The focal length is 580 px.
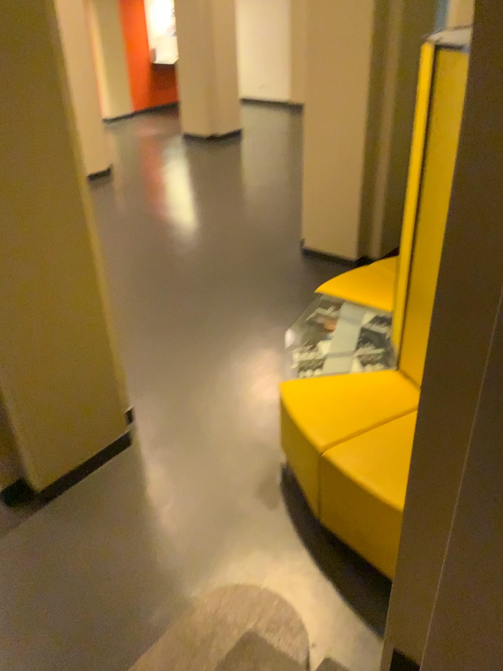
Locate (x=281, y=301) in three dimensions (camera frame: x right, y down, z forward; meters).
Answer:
(0.24, -0.27, 4.62)

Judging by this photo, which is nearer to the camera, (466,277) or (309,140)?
(466,277)

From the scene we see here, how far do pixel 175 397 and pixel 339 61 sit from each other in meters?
2.68

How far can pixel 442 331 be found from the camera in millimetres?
964

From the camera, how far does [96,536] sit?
269 centimetres

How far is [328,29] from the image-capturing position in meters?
4.14

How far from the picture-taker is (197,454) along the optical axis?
10.3 ft

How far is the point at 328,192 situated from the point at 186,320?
1.57 metres

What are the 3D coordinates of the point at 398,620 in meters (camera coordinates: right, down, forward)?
(0.35, 0.67, 1.38)

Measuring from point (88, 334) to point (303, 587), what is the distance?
1.48 metres

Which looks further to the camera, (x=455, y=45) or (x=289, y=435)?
(x=289, y=435)

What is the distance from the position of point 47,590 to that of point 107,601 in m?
0.27

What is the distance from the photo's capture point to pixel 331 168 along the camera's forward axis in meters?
4.61

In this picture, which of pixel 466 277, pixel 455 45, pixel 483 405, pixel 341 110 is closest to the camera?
pixel 483 405

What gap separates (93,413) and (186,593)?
1.00 m

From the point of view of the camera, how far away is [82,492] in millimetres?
2927

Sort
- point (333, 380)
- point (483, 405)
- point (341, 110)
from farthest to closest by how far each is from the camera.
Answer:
point (341, 110), point (333, 380), point (483, 405)

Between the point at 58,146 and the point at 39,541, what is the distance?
1753 millimetres

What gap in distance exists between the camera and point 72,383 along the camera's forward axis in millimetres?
2754

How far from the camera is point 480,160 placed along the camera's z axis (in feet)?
2.69

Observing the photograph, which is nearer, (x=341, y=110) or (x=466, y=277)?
(x=466, y=277)

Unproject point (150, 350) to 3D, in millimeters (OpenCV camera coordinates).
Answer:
(-702, 107, 4062)

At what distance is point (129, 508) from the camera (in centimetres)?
283
